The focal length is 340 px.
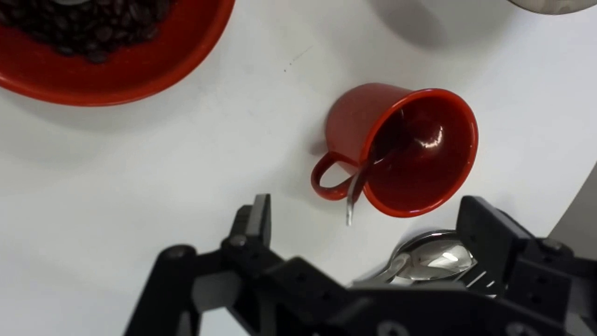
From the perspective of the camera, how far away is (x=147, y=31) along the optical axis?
0.22 metres

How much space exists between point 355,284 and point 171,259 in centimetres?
28.3

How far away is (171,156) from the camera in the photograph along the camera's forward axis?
0.880ft

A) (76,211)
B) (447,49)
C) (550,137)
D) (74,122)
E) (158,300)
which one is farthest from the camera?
(550,137)

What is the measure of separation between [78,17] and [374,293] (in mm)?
230

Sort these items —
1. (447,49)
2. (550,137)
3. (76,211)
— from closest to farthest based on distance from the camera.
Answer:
(76,211)
(447,49)
(550,137)

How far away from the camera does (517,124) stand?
1.145 ft

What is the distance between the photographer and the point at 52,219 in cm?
26.0

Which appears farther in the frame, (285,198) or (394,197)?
(285,198)

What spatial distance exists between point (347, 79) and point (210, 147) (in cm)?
12.5

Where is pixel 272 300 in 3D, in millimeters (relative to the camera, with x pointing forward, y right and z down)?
(94, -7, 36)

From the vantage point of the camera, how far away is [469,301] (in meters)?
0.09

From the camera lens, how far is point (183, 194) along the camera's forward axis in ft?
0.92

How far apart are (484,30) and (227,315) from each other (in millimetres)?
356

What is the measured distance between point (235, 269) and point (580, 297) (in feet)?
0.37

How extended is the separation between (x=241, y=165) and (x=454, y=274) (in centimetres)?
25.1

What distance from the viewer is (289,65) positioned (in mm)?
268

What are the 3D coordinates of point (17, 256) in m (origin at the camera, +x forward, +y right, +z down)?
(0.263, -0.216, 0.068)

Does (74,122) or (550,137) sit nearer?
(74,122)

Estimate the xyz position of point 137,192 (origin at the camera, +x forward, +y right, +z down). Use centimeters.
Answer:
(27.1, -12.7, 2.0)

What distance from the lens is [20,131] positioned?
234 mm

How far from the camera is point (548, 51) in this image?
0.33 meters

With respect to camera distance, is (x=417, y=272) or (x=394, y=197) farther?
(x=417, y=272)
